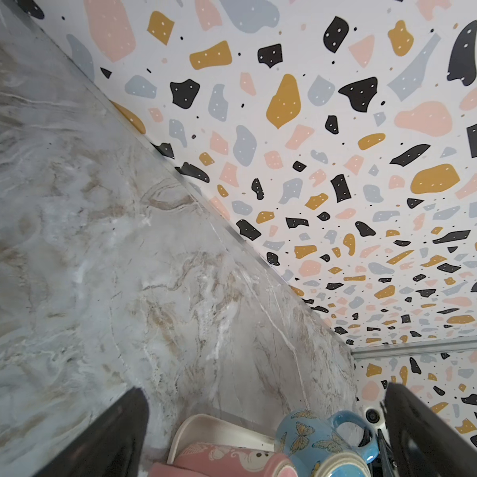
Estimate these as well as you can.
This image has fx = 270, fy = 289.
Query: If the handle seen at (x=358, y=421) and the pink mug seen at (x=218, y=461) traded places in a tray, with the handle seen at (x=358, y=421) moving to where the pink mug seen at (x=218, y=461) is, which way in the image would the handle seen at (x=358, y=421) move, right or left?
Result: Left
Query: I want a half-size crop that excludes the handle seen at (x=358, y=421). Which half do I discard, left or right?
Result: Right
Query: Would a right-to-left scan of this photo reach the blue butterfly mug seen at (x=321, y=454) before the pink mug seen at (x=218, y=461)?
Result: Yes
